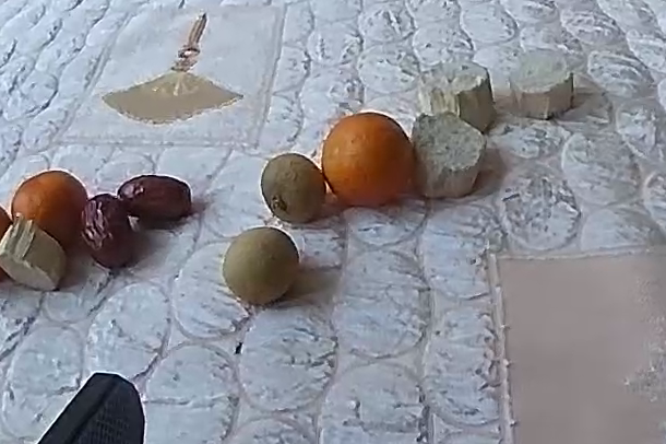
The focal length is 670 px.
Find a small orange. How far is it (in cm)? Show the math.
Location: (369, 156)
Endpoints: (367, 112), (367, 206)
Size in pixels = 206 - 112 = 94 px
Physical size: about 3.4 cm
Depth = focal length * physical size / size in pixels = 670 * 3.4 / 94 = 24.2 cm
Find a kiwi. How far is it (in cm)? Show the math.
Location: (260, 265)
Endpoints: (260, 228), (260, 305)
Size in pixels = 305 - 228 = 77 px
Physical size: about 2.5 cm
Depth = focal length * physical size / size in pixels = 670 * 2.5 / 77 = 21.8 cm
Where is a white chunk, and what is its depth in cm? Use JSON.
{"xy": [449, 151], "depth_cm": 25.0}
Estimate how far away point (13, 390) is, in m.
0.191
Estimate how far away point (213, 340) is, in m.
0.208
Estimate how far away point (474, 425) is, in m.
0.183
